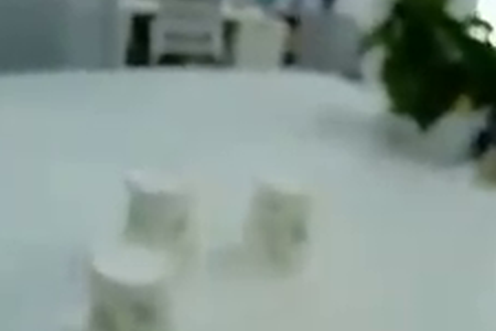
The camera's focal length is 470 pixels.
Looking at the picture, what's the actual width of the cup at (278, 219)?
Something like 5.4 centimetres.
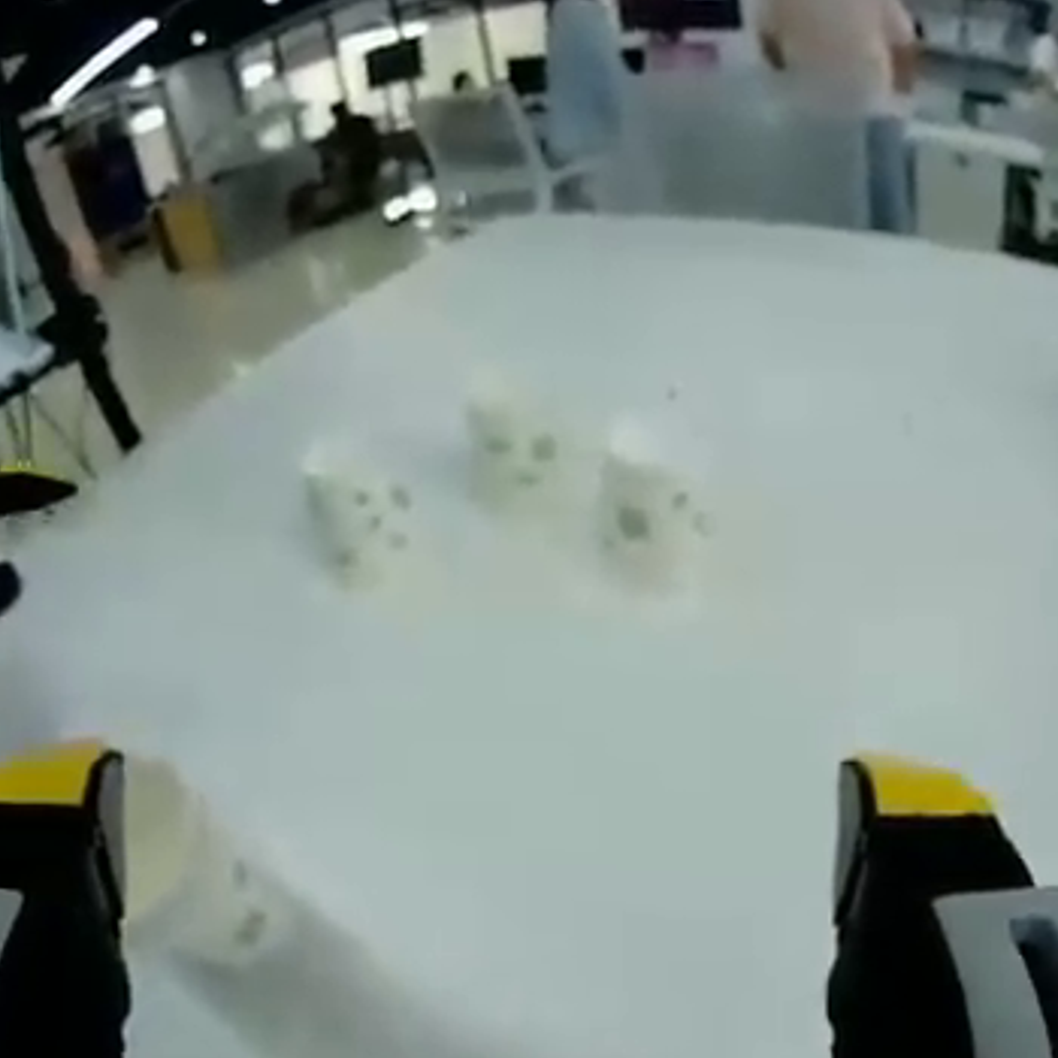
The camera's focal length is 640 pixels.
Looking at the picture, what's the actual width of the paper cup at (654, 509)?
Something like 5.5 centimetres.
